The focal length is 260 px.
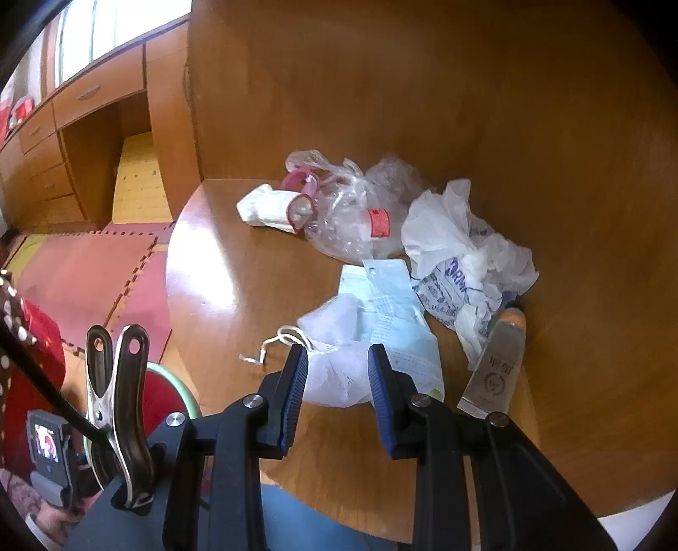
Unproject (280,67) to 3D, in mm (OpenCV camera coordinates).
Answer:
(-70, -255, 220)

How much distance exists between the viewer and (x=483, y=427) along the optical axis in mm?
66

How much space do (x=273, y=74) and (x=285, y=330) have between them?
0.947 feet

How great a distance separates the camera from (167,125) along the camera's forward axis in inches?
20.68

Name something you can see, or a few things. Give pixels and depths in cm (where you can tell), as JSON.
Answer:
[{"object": "pale blue packet", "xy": [394, 314], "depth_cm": 18.5}, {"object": "wooden table", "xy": [220, 271], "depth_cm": 22.0}, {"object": "clear plastic bag", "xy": [360, 216]}, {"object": "white mesh pouch", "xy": [336, 372]}, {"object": "squeeze tube", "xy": [498, 364], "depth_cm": 16.0}, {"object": "white printed plastic bag", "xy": [462, 254], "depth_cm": 17.4}]

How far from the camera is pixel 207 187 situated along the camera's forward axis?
1.041ft

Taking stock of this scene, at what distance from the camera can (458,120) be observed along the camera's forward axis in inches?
10.02

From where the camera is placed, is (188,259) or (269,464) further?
(188,259)

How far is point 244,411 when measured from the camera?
2.87 inches

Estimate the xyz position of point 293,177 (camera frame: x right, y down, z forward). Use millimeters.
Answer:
(-52, -122, 274)

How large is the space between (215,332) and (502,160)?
0.334 m

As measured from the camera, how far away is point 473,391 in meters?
0.151

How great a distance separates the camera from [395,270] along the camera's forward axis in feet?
0.688

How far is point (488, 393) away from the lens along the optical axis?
148 millimetres

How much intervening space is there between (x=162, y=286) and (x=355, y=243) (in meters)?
0.811

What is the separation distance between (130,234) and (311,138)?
1.085 m

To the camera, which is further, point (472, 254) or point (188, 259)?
point (188, 259)

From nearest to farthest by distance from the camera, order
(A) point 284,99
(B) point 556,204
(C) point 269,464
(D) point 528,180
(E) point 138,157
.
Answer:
(C) point 269,464, (B) point 556,204, (D) point 528,180, (A) point 284,99, (E) point 138,157
